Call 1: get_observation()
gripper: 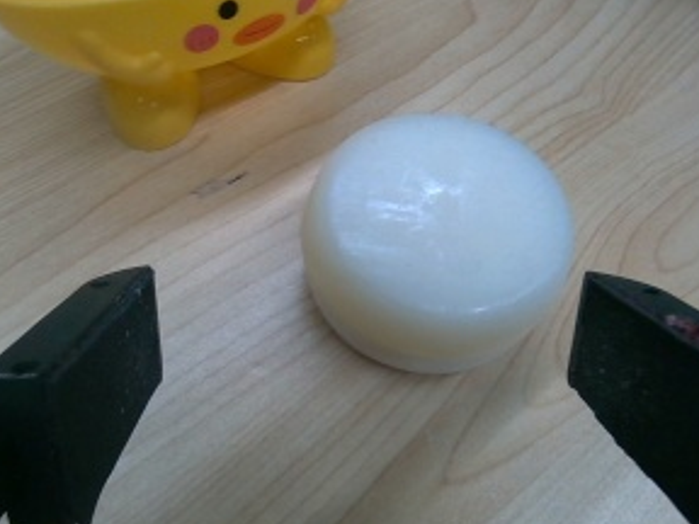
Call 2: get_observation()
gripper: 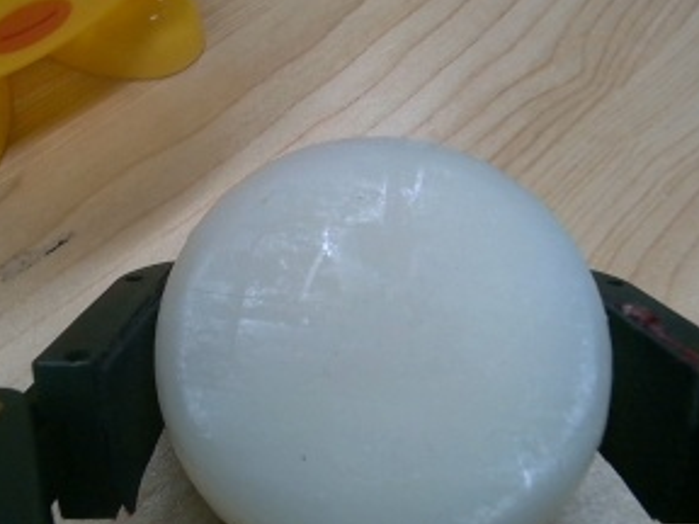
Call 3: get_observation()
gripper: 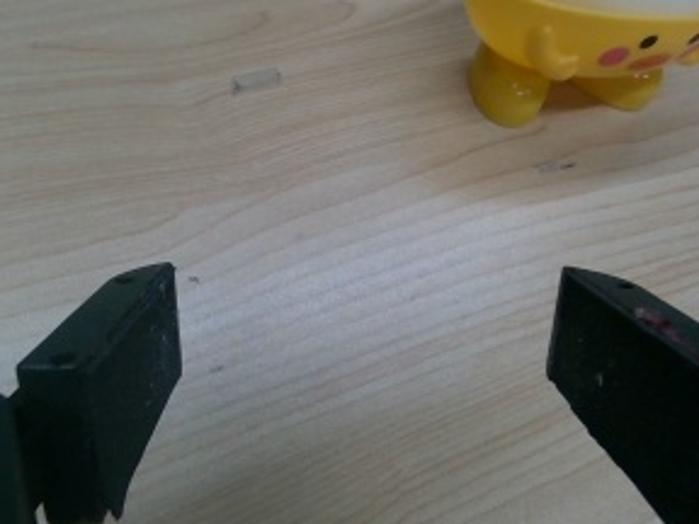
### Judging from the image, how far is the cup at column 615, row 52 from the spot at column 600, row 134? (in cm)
Roughly 5.0 centimeters in a straight line.

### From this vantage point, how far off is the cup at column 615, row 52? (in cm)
I'd say 19.0 centimeters.

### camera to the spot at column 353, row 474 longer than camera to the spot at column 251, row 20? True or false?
false

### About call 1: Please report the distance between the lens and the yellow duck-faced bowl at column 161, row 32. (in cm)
It's roughly 13.3 centimeters from the lens.

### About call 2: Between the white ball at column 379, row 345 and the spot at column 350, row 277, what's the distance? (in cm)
Best guess: 1.0 centimeters.

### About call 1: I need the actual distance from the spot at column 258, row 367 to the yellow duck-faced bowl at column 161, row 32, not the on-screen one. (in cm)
Around 9.1 centimeters, point to point.

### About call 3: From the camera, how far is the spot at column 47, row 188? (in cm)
16.9 centimeters from the camera.

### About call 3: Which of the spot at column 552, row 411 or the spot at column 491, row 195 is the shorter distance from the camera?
The spot at column 552, row 411 is the nearer one.

